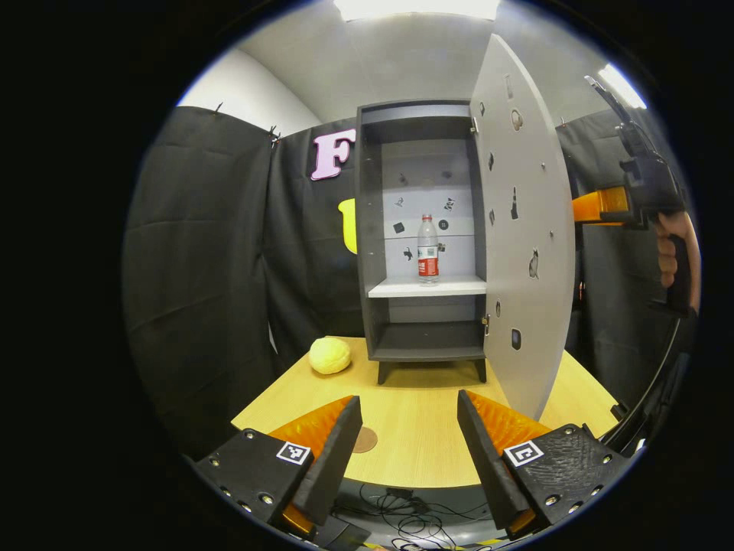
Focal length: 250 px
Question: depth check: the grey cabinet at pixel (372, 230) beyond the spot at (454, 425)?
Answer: yes

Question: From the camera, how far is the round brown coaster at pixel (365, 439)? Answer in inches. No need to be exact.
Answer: 18in

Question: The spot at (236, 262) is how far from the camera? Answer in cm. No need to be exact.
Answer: 120cm

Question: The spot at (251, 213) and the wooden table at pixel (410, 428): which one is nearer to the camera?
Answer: the wooden table at pixel (410, 428)

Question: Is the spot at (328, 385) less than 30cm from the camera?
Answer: no

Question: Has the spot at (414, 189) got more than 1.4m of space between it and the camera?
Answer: no

